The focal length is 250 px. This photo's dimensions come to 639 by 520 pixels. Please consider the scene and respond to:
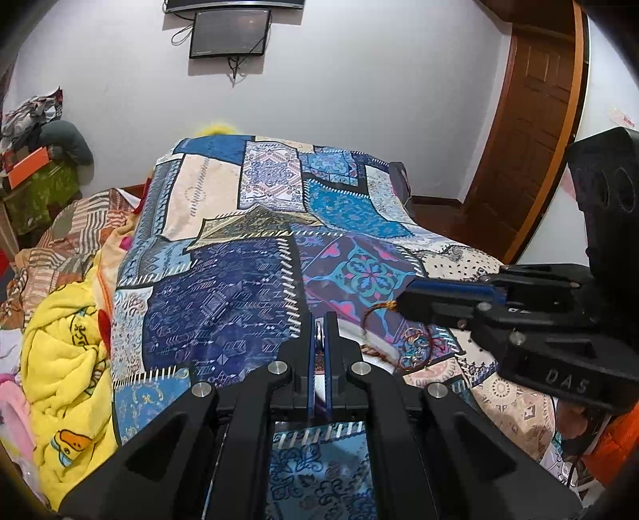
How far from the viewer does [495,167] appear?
5.287 feet

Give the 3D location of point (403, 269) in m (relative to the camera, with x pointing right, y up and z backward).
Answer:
(0.126, -0.018, -0.359)

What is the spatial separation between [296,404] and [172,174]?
0.616 meters

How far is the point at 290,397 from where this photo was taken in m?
0.070

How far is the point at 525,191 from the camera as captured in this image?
1.355 meters

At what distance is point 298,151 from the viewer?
2.475 feet

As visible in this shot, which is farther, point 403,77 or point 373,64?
point 403,77

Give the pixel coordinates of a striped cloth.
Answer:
[64,248]

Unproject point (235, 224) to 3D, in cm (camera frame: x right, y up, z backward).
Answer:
(-16.7, 6.4, -45.4)

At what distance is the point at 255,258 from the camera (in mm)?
306

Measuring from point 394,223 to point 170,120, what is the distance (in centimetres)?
131.3

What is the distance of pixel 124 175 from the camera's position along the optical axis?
1.110m

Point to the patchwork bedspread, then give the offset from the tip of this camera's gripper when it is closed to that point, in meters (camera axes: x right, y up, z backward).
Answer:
[224, 288], offset (-0.110, 0.000, -0.134)

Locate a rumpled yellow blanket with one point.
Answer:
[67, 360]

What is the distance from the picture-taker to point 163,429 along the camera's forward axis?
44 millimetres

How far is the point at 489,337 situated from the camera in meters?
0.075

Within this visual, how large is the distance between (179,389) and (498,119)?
2480 millimetres

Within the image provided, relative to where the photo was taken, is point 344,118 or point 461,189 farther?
point 461,189

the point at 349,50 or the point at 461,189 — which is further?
the point at 461,189

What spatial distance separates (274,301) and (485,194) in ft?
7.253
